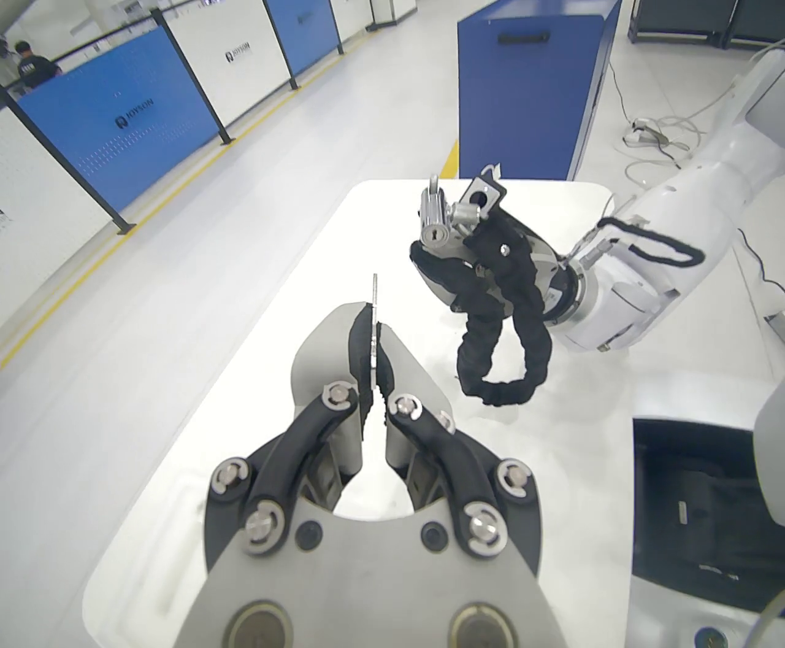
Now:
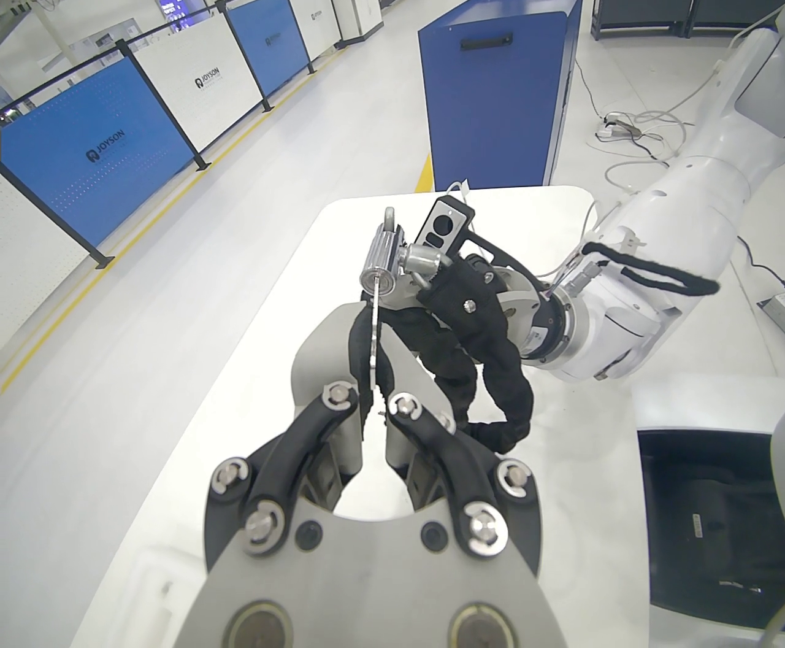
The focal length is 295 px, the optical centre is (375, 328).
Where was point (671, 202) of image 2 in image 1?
[680, 197]
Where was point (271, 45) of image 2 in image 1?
[303, 23]
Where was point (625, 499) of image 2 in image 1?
[616, 457]
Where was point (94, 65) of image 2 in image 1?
[124, 33]
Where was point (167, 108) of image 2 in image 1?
[196, 80]
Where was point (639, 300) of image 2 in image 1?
[643, 280]
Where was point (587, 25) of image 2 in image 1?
[624, 28]
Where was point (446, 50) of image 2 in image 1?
[483, 42]
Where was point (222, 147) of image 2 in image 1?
[248, 123]
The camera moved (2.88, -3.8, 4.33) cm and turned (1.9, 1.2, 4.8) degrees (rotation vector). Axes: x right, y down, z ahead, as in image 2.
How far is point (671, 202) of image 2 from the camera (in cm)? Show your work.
In image 1: (680, 197)
Lens distortion: too large to triangulate
Estimated depth ≈ 24.0 cm
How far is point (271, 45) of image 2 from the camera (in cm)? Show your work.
In image 1: (303, 23)
Lens distortion: too large to triangulate
Estimated depth ≈ 350.4 cm
